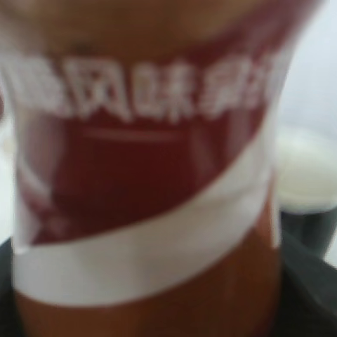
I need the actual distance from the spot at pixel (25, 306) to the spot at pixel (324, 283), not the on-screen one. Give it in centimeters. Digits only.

6.4

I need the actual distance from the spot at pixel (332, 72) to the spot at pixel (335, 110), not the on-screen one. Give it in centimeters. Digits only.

4.3

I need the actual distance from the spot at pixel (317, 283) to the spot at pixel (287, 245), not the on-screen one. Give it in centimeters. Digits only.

1.7

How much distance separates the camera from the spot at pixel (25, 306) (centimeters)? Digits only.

7.7

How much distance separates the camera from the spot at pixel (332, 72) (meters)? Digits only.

0.377

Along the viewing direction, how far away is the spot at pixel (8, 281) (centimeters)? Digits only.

7.3

